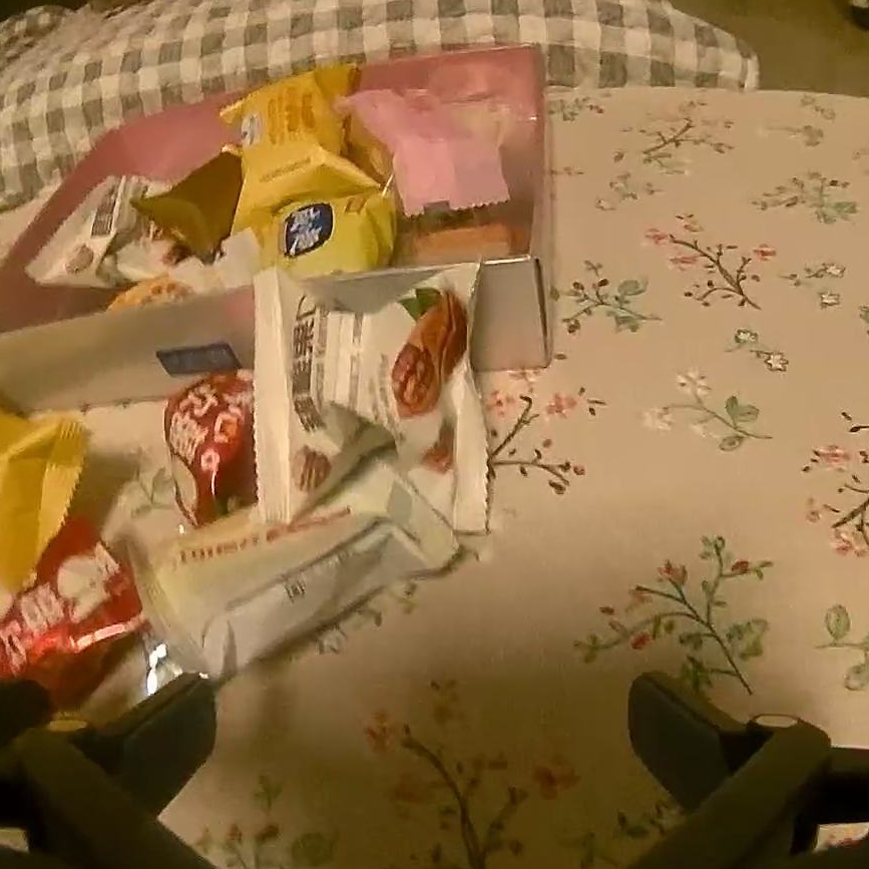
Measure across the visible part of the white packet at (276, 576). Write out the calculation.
True size ≈ 8.3 cm
Endpoints: (149, 625), (438, 515)
Apparent size = √((438 - 149)² + (625 - 515)²) = 309 px
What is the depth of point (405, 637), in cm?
20.0
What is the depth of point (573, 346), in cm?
25.3
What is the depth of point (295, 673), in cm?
20.0
